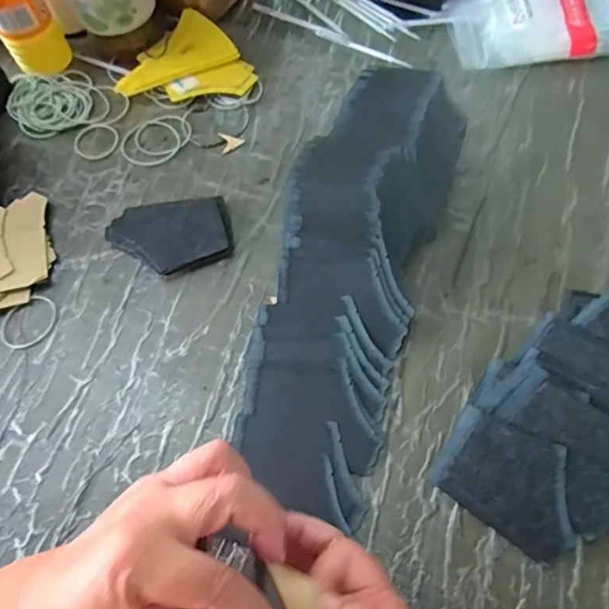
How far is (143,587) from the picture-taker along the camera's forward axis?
0.228 metres

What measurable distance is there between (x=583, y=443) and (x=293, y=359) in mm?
222

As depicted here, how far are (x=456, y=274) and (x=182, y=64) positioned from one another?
0.349 m

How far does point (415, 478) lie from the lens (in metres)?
0.381

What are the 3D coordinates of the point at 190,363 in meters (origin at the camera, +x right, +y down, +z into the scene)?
(-0.091, 0.048, 0.438)

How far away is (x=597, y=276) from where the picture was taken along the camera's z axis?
0.438 m

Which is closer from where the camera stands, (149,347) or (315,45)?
(149,347)

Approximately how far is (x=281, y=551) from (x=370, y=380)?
17.7 cm

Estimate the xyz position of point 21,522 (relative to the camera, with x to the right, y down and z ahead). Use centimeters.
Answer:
(-20.0, 15.6, 39.1)

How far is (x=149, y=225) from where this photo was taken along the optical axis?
0.486m

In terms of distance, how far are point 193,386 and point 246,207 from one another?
175mm

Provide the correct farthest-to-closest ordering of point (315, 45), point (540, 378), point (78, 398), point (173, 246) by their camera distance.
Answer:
point (315, 45) > point (173, 246) > point (78, 398) > point (540, 378)

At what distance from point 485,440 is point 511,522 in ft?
0.192

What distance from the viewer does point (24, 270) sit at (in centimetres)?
47.1

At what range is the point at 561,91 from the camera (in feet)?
1.738

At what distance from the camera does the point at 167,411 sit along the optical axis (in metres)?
0.423

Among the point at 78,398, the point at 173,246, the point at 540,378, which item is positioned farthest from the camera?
the point at 173,246

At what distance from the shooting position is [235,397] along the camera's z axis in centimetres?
42.1

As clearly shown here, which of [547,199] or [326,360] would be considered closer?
[326,360]

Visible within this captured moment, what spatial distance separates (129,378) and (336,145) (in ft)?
0.836

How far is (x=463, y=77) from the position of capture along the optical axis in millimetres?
549

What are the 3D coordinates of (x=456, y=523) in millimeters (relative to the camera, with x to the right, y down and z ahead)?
(108, 155, 363)
